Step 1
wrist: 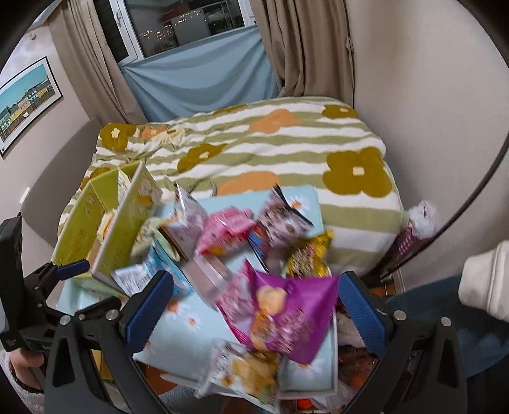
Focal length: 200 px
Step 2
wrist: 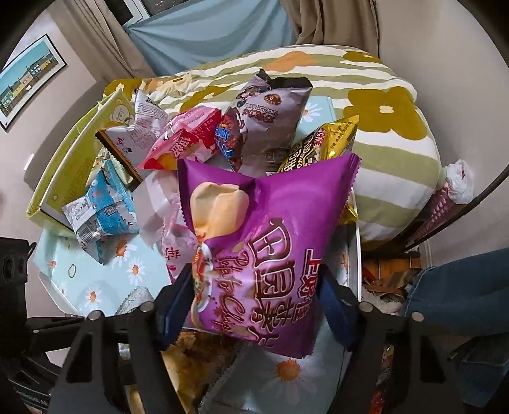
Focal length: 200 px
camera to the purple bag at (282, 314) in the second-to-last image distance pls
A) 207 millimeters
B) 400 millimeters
A)
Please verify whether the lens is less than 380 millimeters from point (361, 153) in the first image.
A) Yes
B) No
B)
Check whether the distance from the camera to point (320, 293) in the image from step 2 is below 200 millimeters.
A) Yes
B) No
A)
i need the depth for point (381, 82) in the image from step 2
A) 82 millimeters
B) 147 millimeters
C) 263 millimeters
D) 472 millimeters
D)
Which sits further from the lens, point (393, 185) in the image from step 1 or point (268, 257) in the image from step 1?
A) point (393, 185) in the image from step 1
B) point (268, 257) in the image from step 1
A)
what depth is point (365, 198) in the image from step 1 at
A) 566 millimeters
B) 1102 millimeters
A)
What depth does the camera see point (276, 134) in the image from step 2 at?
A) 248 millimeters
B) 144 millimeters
B)
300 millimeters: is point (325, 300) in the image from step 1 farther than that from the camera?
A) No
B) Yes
A)
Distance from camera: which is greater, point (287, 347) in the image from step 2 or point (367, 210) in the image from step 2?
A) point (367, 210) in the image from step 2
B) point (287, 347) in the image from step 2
A)
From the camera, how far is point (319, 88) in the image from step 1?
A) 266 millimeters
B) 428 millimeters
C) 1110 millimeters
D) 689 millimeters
C)
